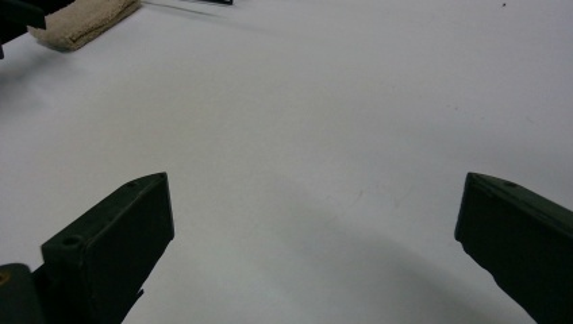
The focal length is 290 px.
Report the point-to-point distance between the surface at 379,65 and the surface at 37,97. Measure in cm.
35.8
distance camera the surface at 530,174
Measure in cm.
13.9
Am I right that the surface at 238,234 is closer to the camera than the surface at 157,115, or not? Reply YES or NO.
YES
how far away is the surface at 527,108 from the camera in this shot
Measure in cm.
16.2
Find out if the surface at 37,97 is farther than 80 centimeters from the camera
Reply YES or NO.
NO
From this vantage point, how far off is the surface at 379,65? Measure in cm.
21.5
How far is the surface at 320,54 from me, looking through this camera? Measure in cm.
24.2
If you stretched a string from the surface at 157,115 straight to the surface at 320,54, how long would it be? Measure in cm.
14.5
